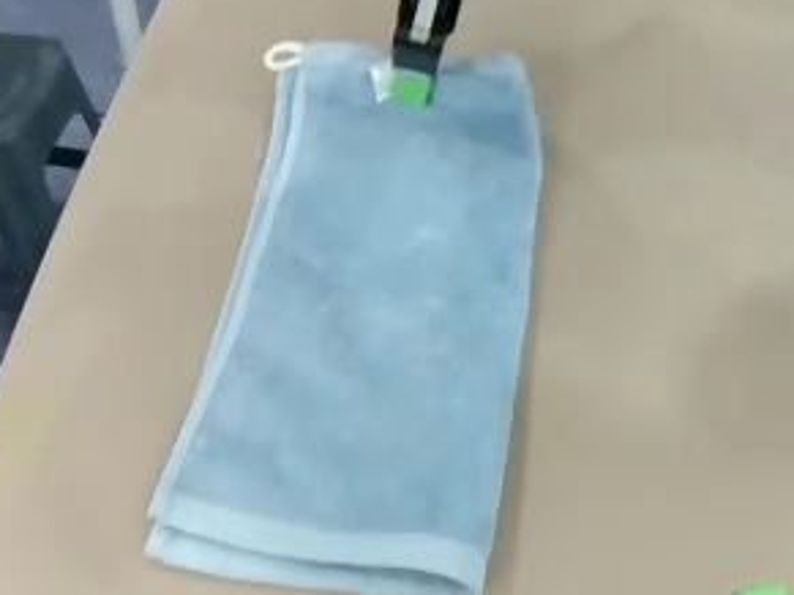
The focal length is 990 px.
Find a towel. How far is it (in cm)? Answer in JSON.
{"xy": [342, 454], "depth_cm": 50.0}
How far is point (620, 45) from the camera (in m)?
0.704
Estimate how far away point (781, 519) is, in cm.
49.0
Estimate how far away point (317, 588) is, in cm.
46.1
